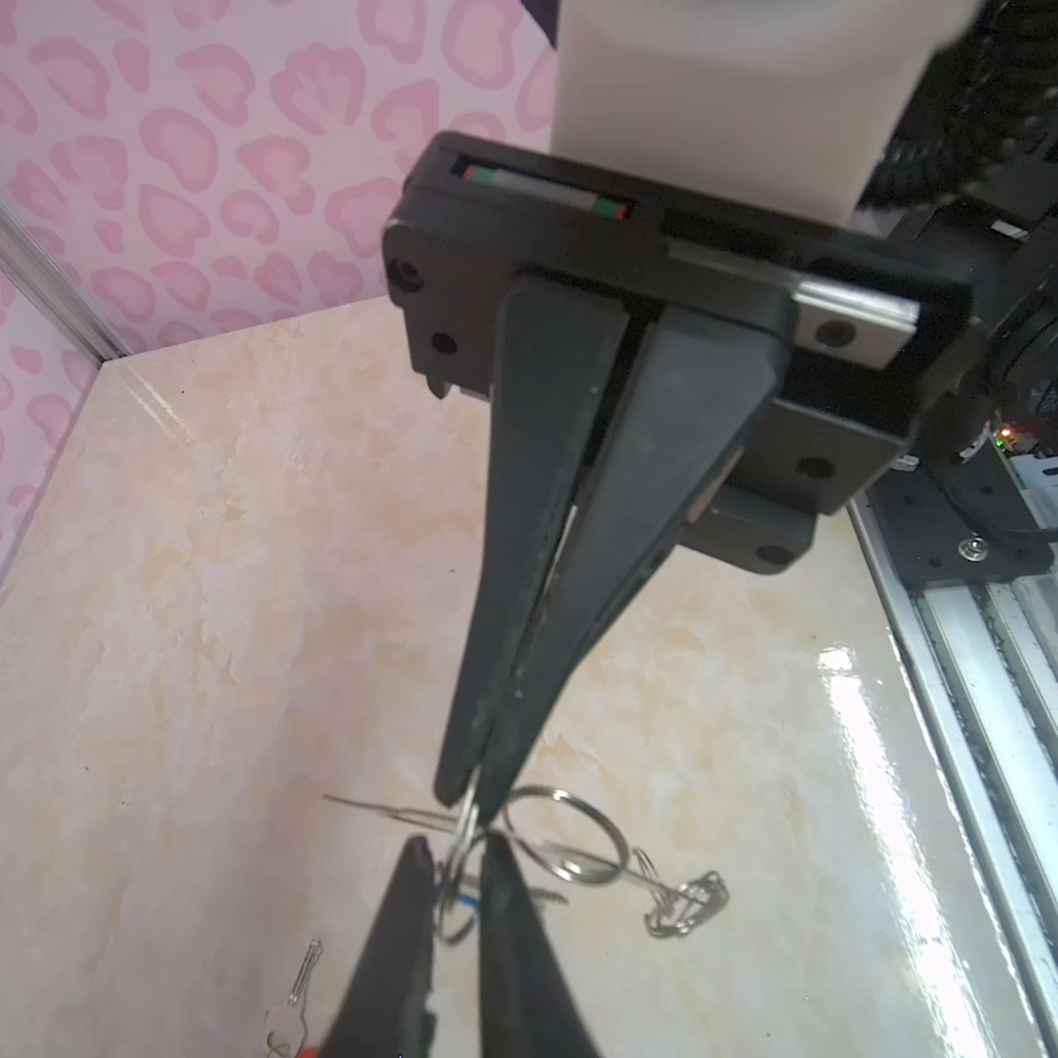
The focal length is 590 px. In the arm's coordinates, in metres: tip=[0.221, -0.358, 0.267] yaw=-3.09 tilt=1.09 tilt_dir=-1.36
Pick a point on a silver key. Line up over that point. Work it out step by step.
Silver key: pixel (283, 1026)
Going straight down, the gripper lands at: (592, 930)
Offset right in the image ≈ -0.169 m
Offset up in the image ≈ -0.036 m
Image right, in the arm's axes = (cos(yaw), sin(yaw)) = (cos(-3.09), sin(-3.09)) = (-0.999, -0.052)
Image up, in the arm's axes = (-sin(yaw), cos(yaw)) = (0.052, -0.999)
Move = offset right * image right + offset up * image up = -0.169 * (-0.999, -0.052) + (-0.036) * (0.052, -0.999) = (0.167, 0.045) m
Goal = tip + move = (0.221, -0.358) + (0.167, 0.045) = (0.388, -0.313) m
Distance to move = sqrt(0.167^2 + 0.045^2) = 0.173 m
Already lined up (within 0.02 m)? 0.173 >= 0.02, so no
